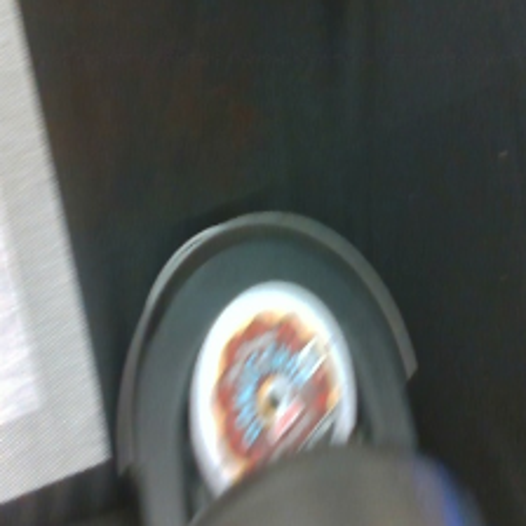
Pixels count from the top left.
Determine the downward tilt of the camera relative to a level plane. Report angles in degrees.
82

